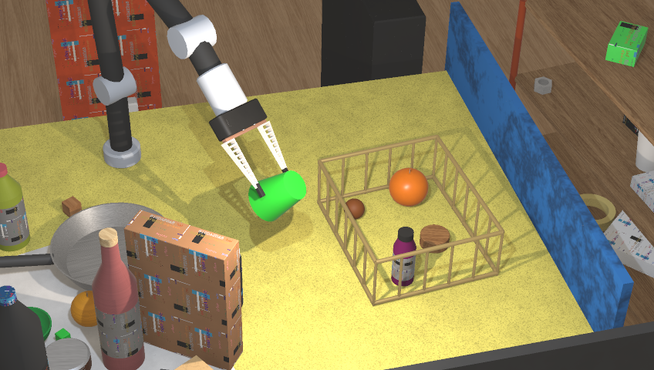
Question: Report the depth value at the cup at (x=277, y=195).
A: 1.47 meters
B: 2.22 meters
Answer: B

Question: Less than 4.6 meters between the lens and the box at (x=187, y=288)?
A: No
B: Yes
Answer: B

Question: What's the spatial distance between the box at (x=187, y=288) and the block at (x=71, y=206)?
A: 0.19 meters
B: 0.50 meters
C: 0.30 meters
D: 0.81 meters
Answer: B

